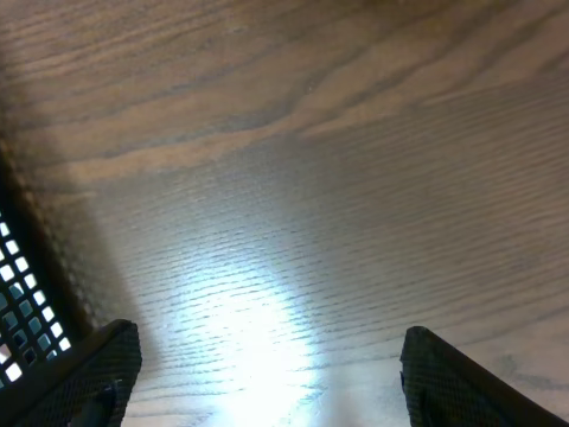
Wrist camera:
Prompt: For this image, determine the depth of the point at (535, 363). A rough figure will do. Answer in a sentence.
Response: The depth is 27 cm.

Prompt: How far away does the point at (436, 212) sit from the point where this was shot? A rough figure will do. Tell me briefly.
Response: 25 cm from the camera.

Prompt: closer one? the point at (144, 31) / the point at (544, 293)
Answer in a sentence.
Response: The point at (144, 31) is closer to the camera.

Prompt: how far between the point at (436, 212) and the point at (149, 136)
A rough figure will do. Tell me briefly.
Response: About 19 cm apart.

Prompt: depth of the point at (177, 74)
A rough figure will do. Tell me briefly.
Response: About 23 cm from the camera.

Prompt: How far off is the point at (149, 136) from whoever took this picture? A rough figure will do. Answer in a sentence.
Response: I'd estimate 24 cm.

